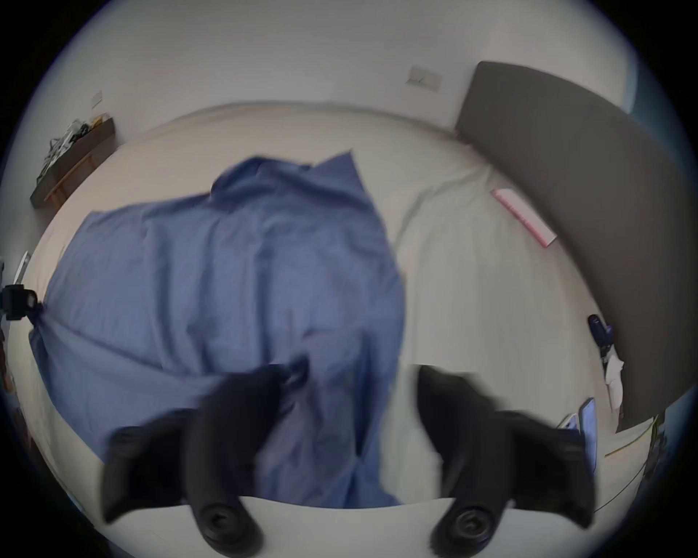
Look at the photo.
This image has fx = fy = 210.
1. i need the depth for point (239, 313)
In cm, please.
16.5 centimeters
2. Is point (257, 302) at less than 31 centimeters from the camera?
Yep
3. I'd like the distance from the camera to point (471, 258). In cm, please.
25.4 centimeters
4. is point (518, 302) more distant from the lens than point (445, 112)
Nope
